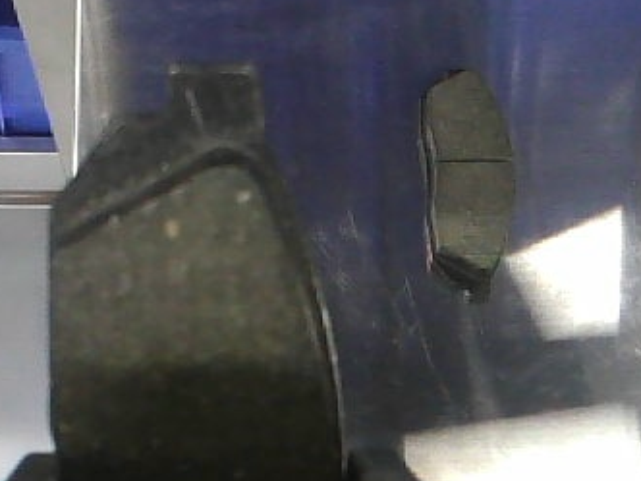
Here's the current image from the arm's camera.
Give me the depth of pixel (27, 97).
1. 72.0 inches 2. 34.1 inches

2.

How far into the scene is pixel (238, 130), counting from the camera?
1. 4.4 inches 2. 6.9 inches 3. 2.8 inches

1.

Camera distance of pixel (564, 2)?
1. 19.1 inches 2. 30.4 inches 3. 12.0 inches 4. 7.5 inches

1.

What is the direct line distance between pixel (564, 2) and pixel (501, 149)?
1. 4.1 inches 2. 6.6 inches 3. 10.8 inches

1.

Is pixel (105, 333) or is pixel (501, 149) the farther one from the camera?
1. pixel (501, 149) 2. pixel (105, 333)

1.

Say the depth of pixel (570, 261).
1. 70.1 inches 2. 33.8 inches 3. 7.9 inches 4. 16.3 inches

4.

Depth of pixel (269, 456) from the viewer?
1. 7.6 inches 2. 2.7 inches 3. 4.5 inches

3.

